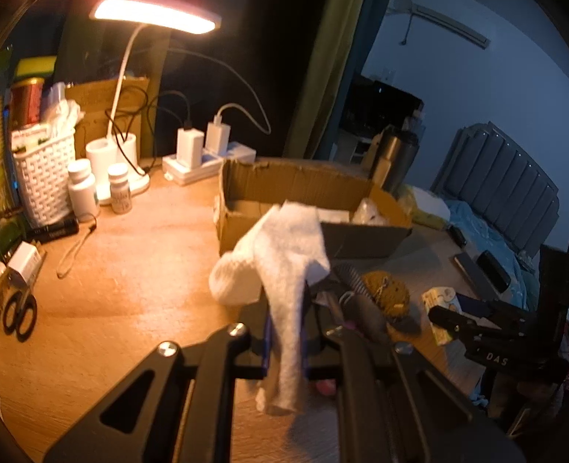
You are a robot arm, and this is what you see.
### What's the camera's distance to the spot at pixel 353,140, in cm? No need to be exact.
approximately 115 cm

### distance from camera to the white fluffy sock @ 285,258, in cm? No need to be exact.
approximately 11 cm

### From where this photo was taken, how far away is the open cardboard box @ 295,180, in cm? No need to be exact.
approximately 33 cm

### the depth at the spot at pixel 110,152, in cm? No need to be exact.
approximately 24 cm

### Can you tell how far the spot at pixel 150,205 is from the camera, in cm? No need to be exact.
approximately 28 cm

